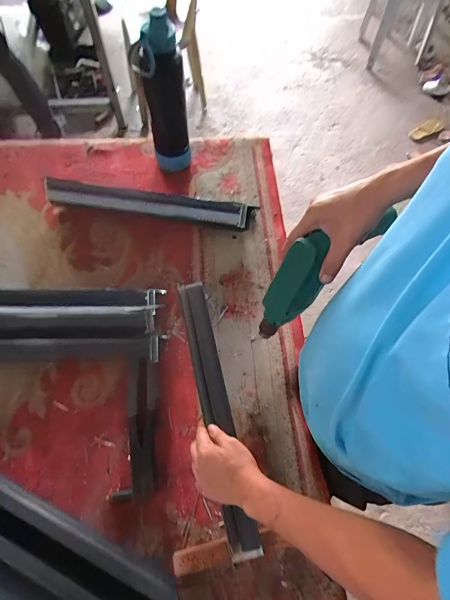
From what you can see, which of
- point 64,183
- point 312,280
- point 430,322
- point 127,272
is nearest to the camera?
point 430,322

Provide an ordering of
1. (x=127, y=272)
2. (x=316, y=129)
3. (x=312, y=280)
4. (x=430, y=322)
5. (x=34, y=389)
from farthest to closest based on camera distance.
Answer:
(x=316, y=129)
(x=127, y=272)
(x=34, y=389)
(x=312, y=280)
(x=430, y=322)

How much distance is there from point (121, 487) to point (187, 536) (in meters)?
0.14

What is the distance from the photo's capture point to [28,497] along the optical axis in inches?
19.82

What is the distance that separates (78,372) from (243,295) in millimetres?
376

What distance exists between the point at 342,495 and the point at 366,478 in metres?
0.21

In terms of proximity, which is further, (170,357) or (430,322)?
(170,357)

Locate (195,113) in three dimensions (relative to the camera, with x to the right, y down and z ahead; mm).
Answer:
(-192, -1178, 2385)

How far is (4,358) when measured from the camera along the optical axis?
0.62 meters

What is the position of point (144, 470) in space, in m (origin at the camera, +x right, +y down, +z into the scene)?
(-0.141, 0.303, 0.531)

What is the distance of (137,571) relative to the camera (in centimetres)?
44.8

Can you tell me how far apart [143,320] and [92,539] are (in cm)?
39.2

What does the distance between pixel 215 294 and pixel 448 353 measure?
21.64 inches

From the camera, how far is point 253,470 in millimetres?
423

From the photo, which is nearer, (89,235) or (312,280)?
(312,280)

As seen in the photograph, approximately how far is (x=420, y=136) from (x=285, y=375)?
2.29 metres

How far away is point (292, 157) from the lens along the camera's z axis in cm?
215.6

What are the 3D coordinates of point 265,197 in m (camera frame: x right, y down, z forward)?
(0.103, -0.243, 0.878)

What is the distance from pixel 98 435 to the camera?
22.50 inches

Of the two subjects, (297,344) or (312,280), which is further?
(297,344)

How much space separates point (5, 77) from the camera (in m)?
1.79

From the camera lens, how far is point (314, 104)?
238.2cm

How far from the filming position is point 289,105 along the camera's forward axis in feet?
7.82
